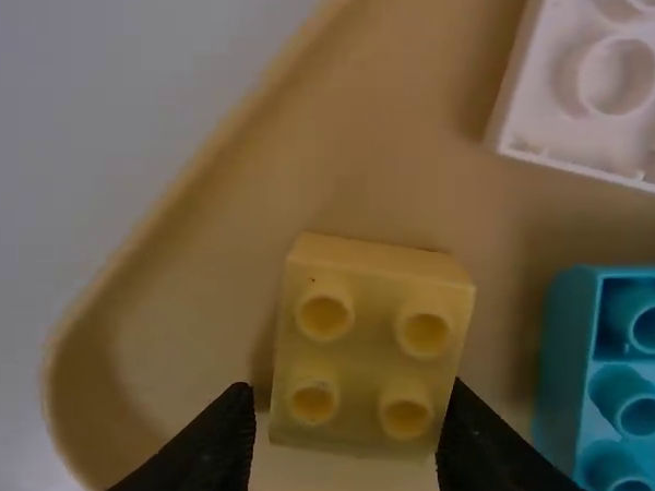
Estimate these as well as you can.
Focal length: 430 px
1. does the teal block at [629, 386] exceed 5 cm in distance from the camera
yes
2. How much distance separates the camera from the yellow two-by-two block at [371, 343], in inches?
The yellow two-by-two block at [371, 343] appears at a camera distance of 2.8 in.
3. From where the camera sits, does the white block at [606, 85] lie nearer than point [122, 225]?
yes
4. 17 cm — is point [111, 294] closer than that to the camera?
yes
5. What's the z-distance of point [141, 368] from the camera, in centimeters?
Measured from the camera, point [141, 368] is 10.3 cm away.
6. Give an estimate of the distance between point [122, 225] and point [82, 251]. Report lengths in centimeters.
The Euclidean distance from point [122, 225] to point [82, 251] measures 1.2 cm.
